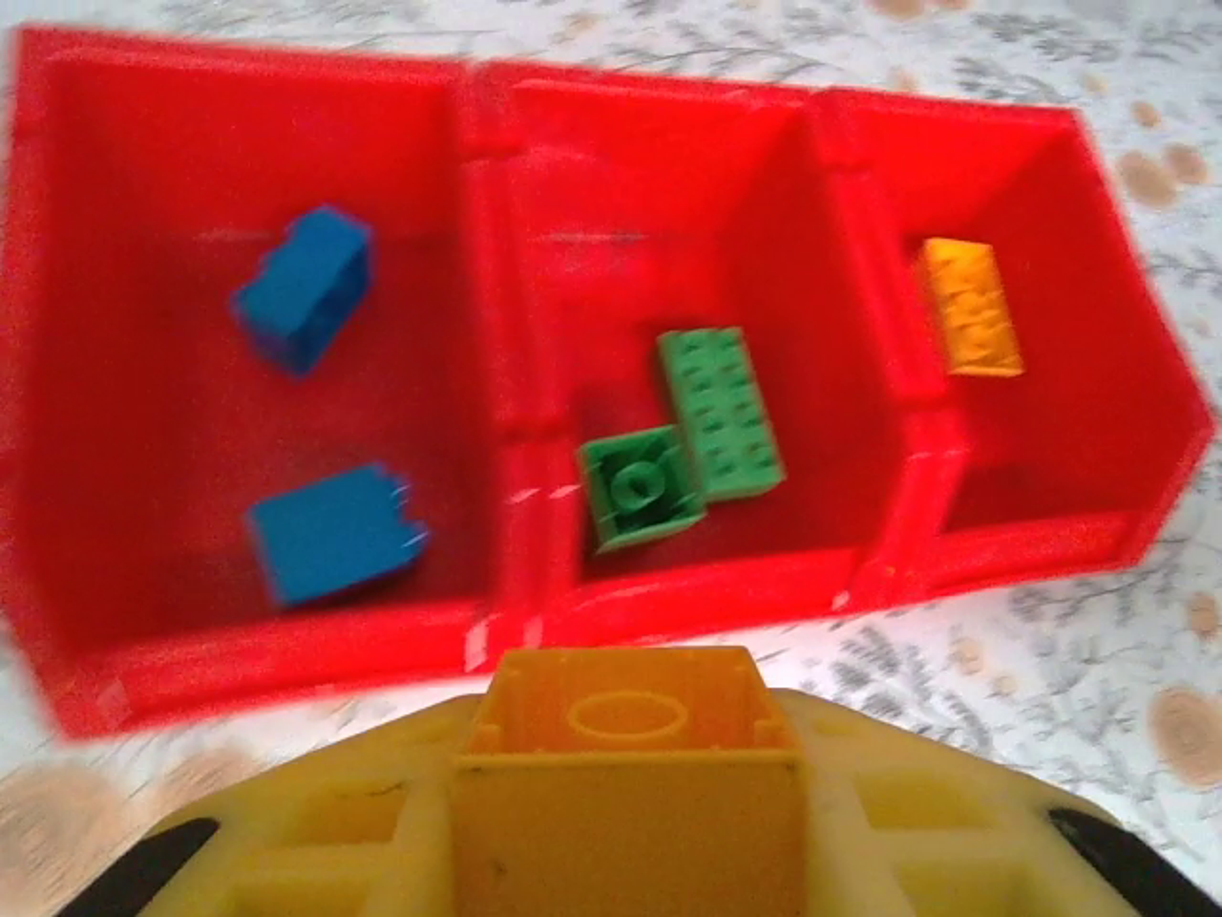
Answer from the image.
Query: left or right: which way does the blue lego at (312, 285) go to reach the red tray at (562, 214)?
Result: right
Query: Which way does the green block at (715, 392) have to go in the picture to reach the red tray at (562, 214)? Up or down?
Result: up
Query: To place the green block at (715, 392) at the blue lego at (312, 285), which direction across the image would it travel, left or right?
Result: left
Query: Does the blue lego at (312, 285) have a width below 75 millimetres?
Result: Yes
